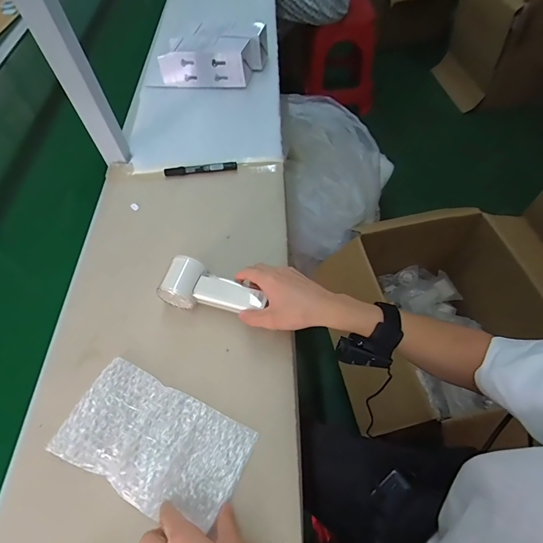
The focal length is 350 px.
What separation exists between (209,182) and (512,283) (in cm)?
115.6

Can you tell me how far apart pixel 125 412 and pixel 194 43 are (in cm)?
76.9

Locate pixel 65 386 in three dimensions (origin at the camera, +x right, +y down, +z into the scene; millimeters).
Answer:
(-267, 149, 454)

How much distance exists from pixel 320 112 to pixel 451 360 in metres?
0.908

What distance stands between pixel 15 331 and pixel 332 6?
1.649 metres

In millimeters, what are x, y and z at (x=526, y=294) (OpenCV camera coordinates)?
(914, 84, 1259)

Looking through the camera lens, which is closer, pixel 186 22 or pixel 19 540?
pixel 19 540

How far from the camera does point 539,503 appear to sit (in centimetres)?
25.6

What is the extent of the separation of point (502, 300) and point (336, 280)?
0.705 meters

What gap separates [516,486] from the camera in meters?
0.284

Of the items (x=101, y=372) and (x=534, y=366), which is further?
(x=101, y=372)

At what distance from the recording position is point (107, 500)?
39.5cm

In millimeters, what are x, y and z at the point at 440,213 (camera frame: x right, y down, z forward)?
(494, -171, 1026)

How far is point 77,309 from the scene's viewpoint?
50.9cm

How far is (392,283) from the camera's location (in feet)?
3.772

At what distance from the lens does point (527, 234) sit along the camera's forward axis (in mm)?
947

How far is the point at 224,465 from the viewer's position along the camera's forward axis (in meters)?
0.390

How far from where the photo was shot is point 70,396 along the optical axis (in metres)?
0.446

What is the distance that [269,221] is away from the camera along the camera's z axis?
1.932 feet

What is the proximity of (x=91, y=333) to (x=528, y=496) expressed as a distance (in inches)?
19.81

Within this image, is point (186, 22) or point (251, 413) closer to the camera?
point (251, 413)

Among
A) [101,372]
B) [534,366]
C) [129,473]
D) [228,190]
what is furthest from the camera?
[228,190]

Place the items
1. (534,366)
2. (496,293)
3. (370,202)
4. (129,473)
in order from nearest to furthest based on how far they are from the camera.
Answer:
(534,366) < (129,473) < (370,202) < (496,293)
